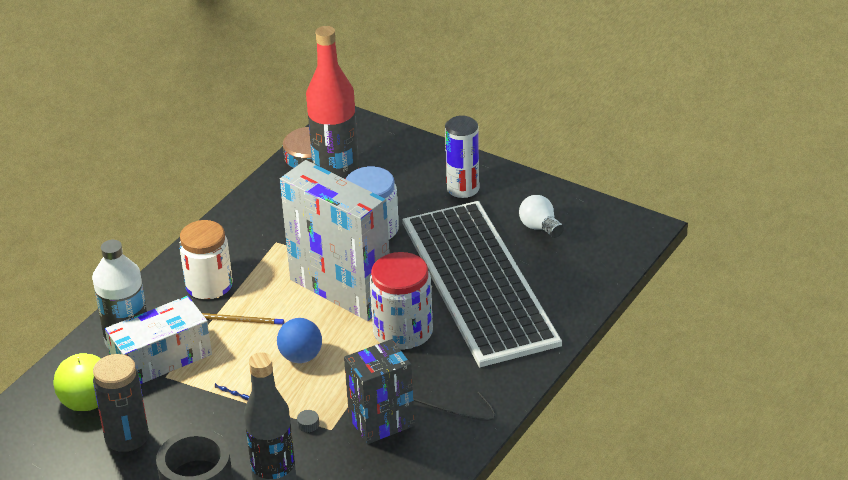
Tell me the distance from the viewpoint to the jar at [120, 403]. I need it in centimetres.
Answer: 256
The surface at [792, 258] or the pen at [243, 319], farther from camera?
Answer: surface at [792, 258]
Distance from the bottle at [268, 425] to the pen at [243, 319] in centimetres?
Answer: 39
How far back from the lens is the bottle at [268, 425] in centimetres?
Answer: 245
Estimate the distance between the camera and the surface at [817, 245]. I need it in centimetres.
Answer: 406
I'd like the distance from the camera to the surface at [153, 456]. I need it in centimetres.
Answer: 261
